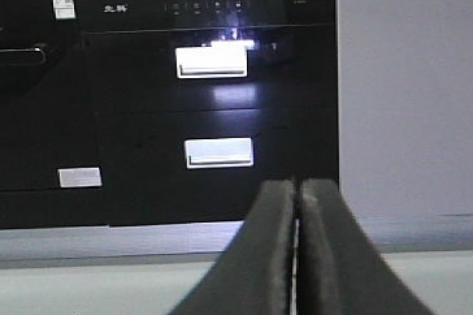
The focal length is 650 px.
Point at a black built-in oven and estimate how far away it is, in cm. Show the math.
Position in the image: (215, 73)
Endpoints: (95, 106), (336, 95)
Span in the image = sqrt((336 - 95)**2 + (106 - 95)**2) = 241 px
Real span ~ 57.6 cm
Depth = focal length * real span / span in the image = 650 * 57.6 / 241 = 155.4 cm
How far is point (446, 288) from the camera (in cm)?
156.6
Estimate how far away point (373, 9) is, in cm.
147.9
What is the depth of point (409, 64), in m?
1.526
